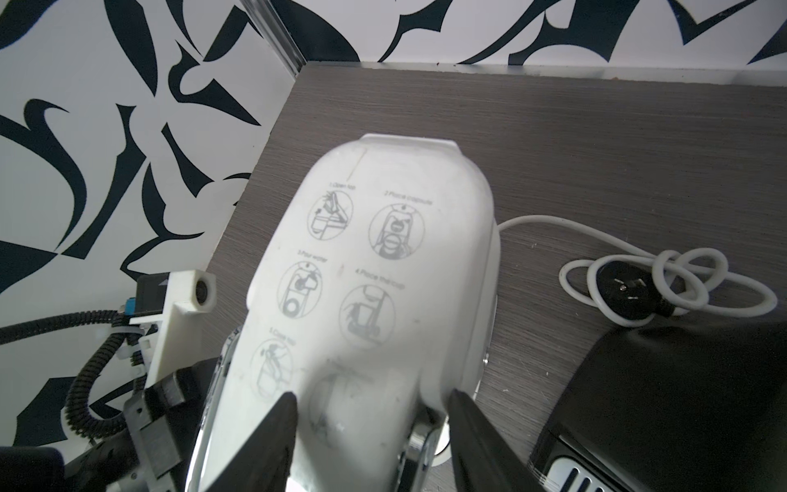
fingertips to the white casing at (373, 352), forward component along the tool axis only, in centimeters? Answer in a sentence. Only counting the approach direction, the white casing at (373, 352) is forward of the fingertip plane by 0.8 cm.
